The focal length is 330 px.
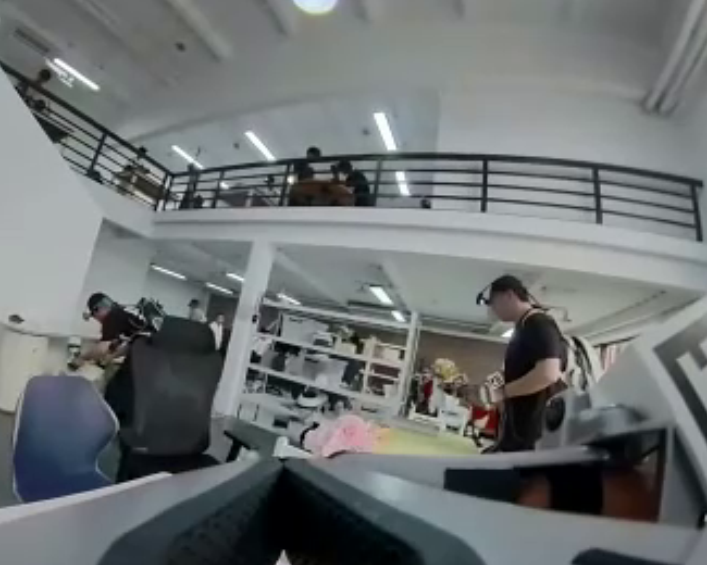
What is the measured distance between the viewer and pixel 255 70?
500.4 centimetres

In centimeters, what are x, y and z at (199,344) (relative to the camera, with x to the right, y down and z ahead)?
(-77.5, 31.7, 151.9)

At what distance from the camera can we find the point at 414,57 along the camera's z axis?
14.506 feet

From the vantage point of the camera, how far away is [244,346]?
3.781 meters

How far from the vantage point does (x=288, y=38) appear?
4.881 metres

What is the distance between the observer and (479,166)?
3874 millimetres

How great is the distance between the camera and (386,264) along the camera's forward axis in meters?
4.446

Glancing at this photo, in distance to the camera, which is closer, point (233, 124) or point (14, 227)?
point (14, 227)

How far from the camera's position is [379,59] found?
453.6 cm

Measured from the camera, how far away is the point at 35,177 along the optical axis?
192.5cm

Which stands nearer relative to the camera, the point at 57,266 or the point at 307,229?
the point at 57,266

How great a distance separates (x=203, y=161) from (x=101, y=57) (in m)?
3.229

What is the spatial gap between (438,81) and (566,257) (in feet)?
9.579

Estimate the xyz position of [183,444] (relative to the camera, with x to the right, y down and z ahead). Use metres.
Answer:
(-0.784, 0.787, 1.318)

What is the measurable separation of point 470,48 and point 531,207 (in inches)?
99.65

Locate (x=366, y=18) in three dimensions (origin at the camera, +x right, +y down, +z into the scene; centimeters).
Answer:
(39.1, -405.4, 442.7)

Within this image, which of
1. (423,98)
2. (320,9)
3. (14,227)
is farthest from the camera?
(423,98)

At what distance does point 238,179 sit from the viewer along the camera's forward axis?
4.857 metres

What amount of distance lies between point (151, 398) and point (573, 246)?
3.758 metres

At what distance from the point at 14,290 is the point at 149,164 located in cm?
402.2

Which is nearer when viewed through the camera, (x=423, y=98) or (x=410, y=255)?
(x=410, y=255)

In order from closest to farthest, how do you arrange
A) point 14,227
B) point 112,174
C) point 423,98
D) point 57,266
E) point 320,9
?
point 14,227 → point 57,266 → point 320,9 → point 112,174 → point 423,98

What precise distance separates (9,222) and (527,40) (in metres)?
6.475
